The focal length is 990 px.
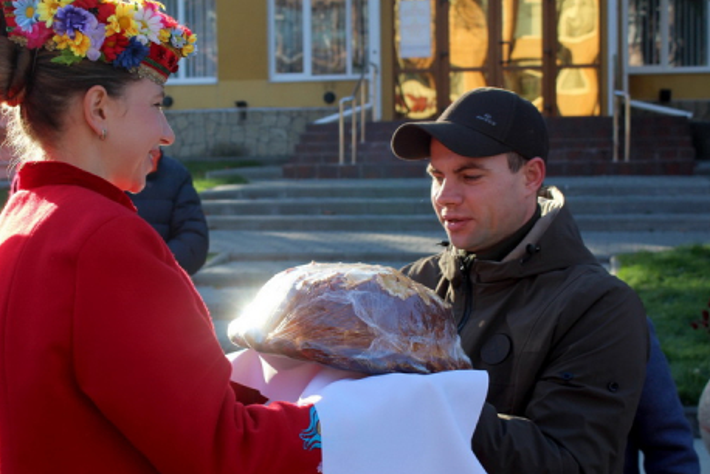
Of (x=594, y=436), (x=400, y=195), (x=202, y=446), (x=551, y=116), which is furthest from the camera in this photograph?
(x=551, y=116)

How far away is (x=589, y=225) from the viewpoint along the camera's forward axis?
12.5 m

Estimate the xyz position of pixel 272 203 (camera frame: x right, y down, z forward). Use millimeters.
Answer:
(-1210, -486, 14341)

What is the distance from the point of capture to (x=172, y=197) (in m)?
5.73

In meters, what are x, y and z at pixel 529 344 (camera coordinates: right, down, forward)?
(0.41, 0.25, 2.32)

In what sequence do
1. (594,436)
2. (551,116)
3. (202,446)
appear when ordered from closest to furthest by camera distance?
(202,446) → (594,436) → (551,116)

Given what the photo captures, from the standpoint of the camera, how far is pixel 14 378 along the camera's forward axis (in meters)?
1.77

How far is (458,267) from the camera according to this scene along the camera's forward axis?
8.50 ft

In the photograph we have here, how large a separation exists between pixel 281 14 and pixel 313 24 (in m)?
0.73

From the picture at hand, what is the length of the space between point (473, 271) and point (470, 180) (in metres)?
0.24

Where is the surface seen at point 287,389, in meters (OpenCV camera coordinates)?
(-0.14, 0.33, 2.09)

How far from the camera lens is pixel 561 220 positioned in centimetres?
252

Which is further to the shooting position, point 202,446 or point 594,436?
point 594,436

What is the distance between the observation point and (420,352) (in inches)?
81.4

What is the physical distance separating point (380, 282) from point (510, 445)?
44 centimetres

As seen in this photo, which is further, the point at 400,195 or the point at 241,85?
the point at 241,85

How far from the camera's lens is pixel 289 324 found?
2.05 meters

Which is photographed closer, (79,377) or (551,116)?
(79,377)

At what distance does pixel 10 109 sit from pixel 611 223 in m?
11.2

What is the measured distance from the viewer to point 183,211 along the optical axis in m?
5.75

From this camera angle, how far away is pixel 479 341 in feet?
7.97

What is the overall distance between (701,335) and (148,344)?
6.76 m

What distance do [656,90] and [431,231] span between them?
9.25 m
